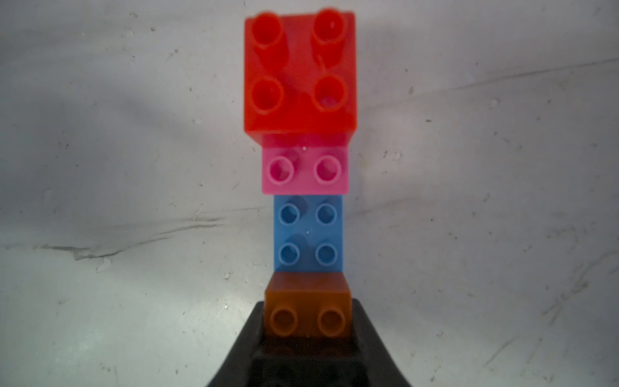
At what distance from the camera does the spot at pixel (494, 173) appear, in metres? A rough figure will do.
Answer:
0.11 metres.
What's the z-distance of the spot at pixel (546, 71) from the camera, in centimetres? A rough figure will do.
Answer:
11 centimetres.
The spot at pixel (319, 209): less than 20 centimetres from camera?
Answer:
Yes.
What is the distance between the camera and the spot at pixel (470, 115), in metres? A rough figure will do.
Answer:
0.11 metres.
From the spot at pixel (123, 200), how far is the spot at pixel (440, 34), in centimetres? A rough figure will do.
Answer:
20 centimetres.
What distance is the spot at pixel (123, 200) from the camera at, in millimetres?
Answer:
129 millimetres.
